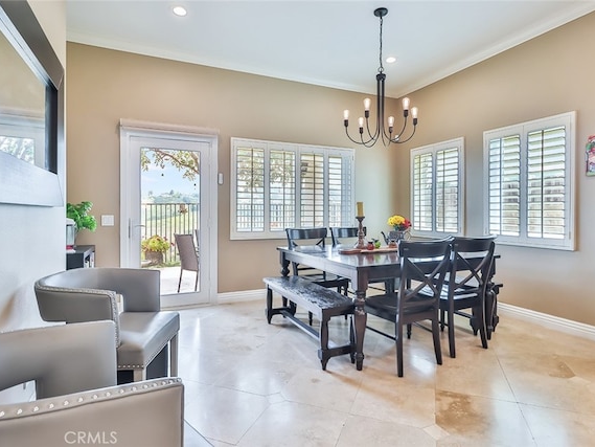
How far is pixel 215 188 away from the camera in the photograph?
444 centimetres

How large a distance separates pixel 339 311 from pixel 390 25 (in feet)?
9.83

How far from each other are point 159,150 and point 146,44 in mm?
1207

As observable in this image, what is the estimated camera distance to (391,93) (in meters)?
5.59

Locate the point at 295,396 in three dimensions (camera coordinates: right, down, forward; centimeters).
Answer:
(-1, 112, 223)

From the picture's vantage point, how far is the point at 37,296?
64.7 inches

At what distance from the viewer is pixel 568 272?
11.2 feet

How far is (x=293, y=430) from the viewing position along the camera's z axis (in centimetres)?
187

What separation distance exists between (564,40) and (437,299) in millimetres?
2989

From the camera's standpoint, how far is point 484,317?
10.3ft

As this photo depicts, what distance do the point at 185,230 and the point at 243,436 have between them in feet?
9.61

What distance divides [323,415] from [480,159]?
3678 mm

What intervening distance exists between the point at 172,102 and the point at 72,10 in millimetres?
1236

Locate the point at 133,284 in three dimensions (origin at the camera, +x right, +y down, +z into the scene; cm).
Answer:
(-108, 40, 225)

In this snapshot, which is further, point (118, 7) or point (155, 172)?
point (155, 172)

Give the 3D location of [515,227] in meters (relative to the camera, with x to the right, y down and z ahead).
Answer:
(2.45, 0.05, 3.86)

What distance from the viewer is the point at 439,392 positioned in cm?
226

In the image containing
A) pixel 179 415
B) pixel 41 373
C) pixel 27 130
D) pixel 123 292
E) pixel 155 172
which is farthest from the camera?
pixel 155 172

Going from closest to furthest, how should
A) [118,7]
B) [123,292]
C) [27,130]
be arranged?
[27,130] → [123,292] → [118,7]

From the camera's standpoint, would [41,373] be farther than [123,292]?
No

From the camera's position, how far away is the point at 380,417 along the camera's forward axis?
1983 millimetres

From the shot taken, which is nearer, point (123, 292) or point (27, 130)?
point (27, 130)

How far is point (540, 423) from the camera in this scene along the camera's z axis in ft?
6.27
